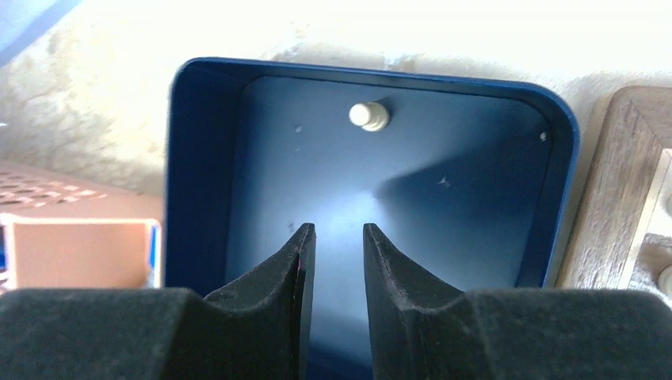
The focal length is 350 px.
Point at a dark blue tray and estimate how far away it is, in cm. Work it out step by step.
Position in the image: (456, 177)
Endpoints: (167, 209), (555, 242)
Apparent size = √((555 − 167)² + (242 − 209)²) = 389 px
Real size ≈ 18.8 cm
Distance = focal length × real size ÷ apparent size = 350 × 18.8 ÷ 389 = 16.9 cm
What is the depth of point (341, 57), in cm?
19.9
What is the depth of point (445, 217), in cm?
18.7
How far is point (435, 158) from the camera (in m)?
0.185
